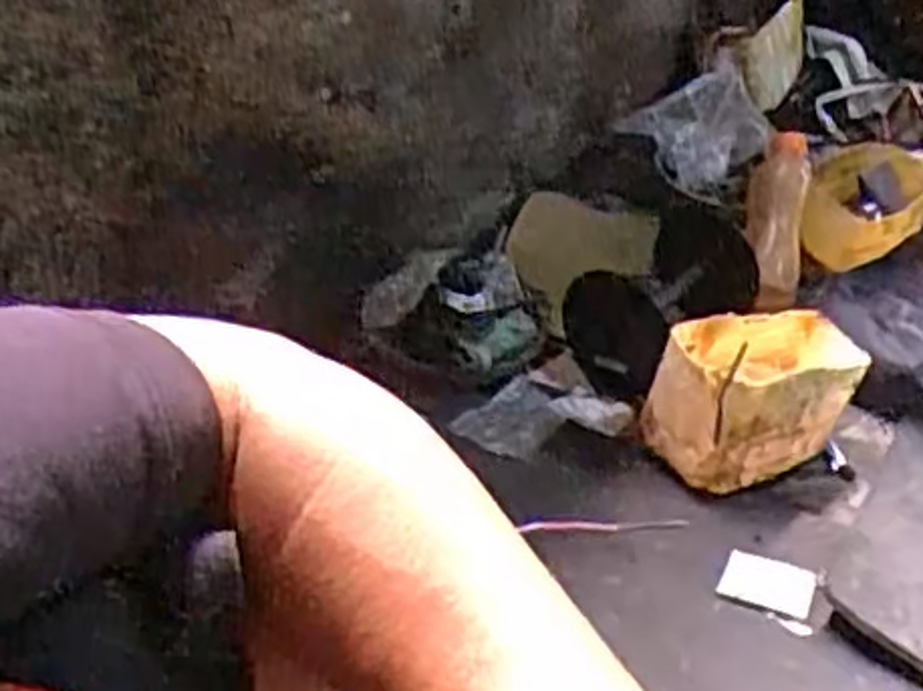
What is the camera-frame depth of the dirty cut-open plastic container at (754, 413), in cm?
105.5
